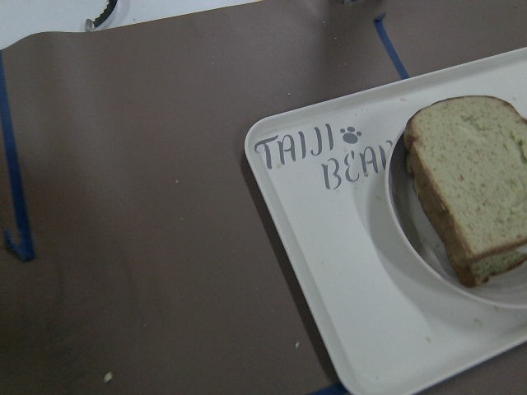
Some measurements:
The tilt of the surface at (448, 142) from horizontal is 6°.
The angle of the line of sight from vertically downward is 21°.
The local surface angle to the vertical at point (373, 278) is 89°.
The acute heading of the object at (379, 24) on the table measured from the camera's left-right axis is 78°.
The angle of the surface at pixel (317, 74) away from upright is 90°.
